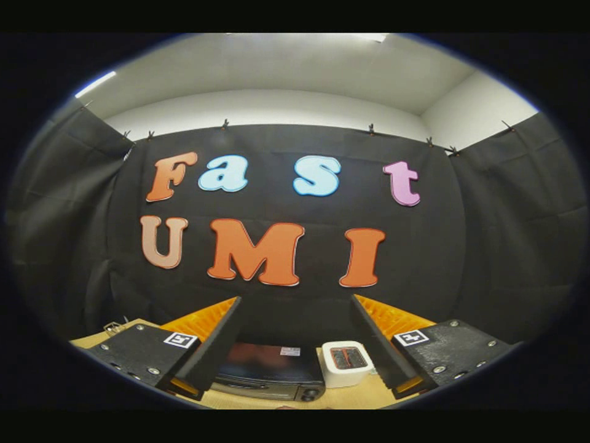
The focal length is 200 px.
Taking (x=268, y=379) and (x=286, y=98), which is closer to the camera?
(x=268, y=379)

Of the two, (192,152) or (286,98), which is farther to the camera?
(286,98)

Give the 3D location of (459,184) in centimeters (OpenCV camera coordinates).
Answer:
(93.1, -25.7, 84.6)

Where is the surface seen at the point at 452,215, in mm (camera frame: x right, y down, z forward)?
(797, -45, 799)

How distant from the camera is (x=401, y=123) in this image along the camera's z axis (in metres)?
1.787

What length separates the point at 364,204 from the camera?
77.4cm

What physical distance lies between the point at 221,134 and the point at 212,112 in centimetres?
111.5

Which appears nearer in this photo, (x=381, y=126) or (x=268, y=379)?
(x=268, y=379)

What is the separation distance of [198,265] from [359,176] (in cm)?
77.7

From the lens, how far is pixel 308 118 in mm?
1644

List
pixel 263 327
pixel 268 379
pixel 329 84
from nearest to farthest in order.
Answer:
pixel 268 379
pixel 263 327
pixel 329 84

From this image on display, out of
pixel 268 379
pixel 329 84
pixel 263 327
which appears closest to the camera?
pixel 268 379

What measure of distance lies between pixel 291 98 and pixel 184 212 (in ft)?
5.598

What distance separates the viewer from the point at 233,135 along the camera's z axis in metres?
0.829

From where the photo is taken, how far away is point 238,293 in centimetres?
70.0

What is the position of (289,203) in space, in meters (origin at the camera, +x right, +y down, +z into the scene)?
(-0.022, -0.079, 0.759)

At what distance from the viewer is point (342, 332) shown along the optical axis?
0.677 m

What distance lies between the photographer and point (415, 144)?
880mm

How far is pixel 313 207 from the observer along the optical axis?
761 millimetres

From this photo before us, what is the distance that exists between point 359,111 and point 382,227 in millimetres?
1690

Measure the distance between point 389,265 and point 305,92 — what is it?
203.4cm

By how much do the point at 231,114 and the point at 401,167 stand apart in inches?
62.11

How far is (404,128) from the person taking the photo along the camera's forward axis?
1779 mm
